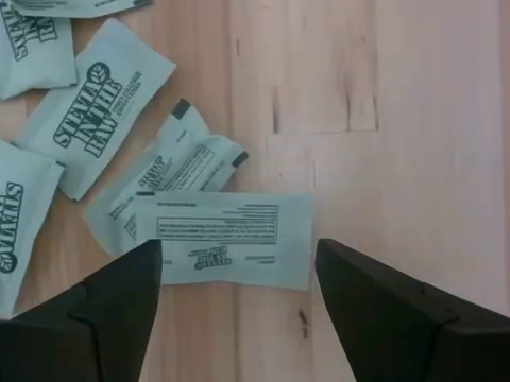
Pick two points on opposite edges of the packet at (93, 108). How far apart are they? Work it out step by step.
Physical size: about 5.2 cm
Edges: (55, 158), (144, 43)
Size in pixels = sqrt((144 - 55)^2 + (158 - 43)^2) = 145 px
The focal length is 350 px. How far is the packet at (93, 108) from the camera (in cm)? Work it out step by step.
Depth = focal length * physical size / size in pixels = 350 * 5.2 / 145 = 12.6 cm
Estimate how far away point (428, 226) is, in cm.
12.5
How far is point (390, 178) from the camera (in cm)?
12.4
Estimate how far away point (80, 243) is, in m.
0.127
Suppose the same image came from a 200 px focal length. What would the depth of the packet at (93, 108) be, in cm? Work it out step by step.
Depth = focal length * physical size / size in pixels = 200 * 5.2 / 145 = 7.2 cm
